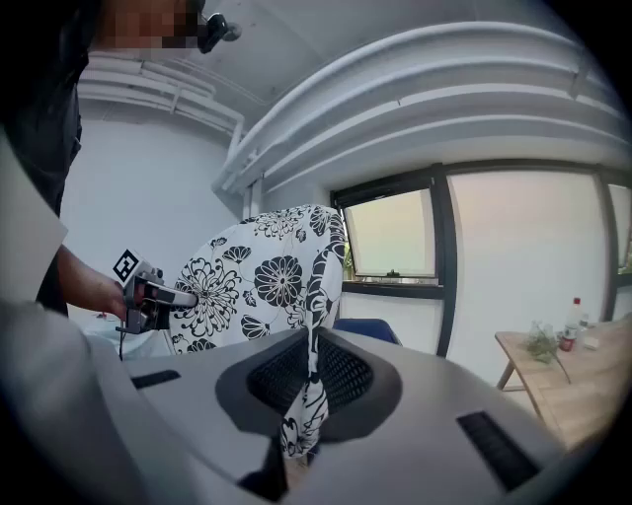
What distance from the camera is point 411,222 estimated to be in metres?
0.723

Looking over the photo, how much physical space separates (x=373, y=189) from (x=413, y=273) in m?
0.539

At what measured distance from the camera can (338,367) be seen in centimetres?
7.8

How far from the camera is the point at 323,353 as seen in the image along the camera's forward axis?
9.4 cm

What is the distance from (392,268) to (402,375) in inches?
35.95

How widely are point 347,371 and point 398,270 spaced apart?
909 mm

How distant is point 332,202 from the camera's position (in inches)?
34.60

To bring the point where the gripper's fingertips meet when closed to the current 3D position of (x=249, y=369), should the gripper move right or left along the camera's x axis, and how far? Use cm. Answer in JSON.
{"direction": "left", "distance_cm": 2.2}

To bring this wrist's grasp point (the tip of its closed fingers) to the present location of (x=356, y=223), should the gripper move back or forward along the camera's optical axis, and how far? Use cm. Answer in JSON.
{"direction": "forward", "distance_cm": 76.2}

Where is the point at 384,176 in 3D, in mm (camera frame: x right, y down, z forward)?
(353, -395, 690)

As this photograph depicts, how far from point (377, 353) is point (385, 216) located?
0.832 m

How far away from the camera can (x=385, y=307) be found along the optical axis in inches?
33.34

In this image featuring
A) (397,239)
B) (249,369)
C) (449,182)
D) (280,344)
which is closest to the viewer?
(249,369)

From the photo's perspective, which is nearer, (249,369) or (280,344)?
(249,369)

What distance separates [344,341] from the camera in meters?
0.085

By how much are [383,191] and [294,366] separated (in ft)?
2.751

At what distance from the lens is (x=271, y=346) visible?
0.249ft

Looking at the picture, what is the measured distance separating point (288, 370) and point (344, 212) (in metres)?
0.889

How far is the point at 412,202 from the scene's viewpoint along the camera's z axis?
687 millimetres

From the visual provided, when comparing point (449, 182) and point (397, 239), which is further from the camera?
point (397, 239)

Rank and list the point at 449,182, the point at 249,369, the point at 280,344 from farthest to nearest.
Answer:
the point at 449,182 > the point at 280,344 > the point at 249,369

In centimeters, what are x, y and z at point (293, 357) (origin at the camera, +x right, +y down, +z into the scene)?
(-1.5, 6.7, 8.2)

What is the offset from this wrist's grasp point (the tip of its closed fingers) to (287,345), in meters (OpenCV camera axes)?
(-0.011, 0.004, -0.026)

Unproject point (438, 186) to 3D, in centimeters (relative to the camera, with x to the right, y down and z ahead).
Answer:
(56.9, -30.3, 54.9)

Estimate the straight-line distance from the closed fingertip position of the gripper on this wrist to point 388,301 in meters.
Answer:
0.911

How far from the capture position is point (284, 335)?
0.094 m

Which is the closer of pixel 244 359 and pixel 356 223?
pixel 244 359
